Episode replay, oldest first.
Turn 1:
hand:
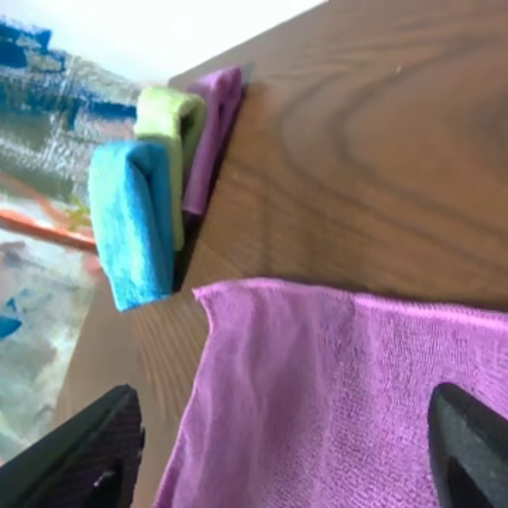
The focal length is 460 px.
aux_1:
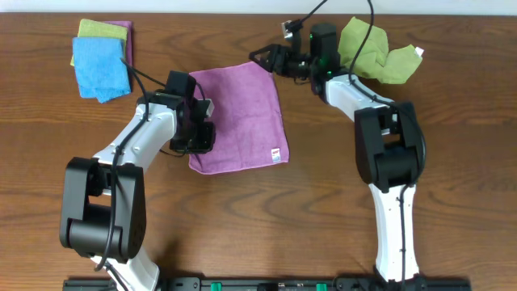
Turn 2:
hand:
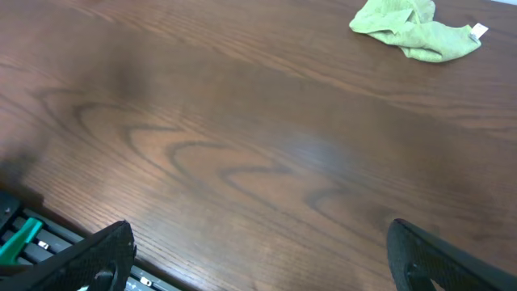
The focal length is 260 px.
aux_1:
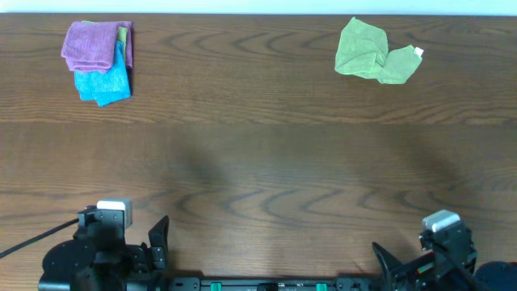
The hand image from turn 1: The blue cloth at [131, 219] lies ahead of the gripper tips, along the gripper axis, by 320 mm.
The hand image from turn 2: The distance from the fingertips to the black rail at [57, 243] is 391 mm.
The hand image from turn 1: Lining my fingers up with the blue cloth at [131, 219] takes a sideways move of 137 mm to the left.
